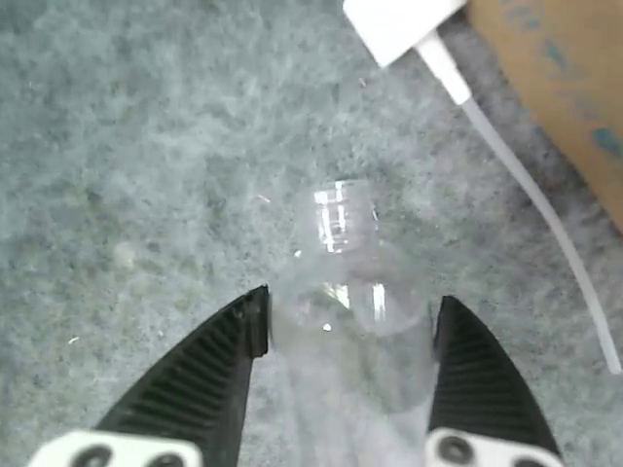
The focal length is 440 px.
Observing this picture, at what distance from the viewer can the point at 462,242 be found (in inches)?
5.16

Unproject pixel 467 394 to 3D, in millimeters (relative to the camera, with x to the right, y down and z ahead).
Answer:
(29, 32, 89)

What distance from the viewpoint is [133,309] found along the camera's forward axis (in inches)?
5.27

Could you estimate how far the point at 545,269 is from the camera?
0.441 ft

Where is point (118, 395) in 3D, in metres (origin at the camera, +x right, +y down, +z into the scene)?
(-0.066, 0.052, 0.142)

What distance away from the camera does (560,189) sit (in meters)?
0.128

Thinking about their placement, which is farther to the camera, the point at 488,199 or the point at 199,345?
the point at 488,199

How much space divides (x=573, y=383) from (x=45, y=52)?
18.6 cm

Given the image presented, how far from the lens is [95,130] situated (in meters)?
0.120

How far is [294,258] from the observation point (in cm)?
12.8

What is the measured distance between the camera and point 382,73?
0.118m

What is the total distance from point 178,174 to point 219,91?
0.025 meters

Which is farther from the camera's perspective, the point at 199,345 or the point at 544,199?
the point at 544,199

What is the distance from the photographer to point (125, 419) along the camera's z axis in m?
0.082

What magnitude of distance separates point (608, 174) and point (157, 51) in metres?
0.116

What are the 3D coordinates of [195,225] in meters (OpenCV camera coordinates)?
(-0.037, -0.003, 0.127)

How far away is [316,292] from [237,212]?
3.2 centimetres

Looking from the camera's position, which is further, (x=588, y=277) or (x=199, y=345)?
(x=588, y=277)

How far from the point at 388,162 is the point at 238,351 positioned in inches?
2.55

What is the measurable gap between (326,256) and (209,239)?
0.035m

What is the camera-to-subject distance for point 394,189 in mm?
126
